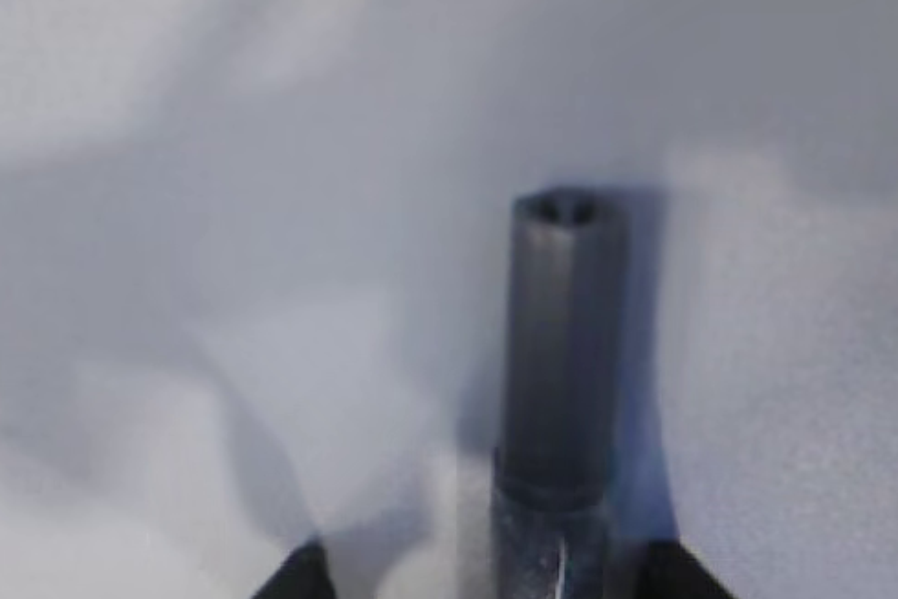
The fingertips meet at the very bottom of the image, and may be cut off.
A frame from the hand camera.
[INFO] the glue stick located at <550, 585> side-to-side offset from the jaws: Right 0.8cm
